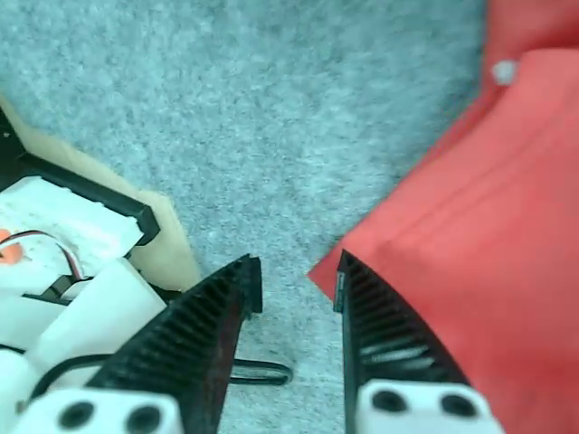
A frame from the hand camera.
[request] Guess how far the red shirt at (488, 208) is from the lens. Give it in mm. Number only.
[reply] 125
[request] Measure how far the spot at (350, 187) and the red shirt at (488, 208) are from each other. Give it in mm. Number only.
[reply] 42
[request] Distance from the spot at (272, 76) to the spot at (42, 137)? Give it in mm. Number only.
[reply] 100
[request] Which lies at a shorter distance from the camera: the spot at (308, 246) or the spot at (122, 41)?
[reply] spot at (122, 41)
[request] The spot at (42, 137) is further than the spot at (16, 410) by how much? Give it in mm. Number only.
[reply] 58
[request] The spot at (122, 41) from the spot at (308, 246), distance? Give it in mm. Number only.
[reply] 94
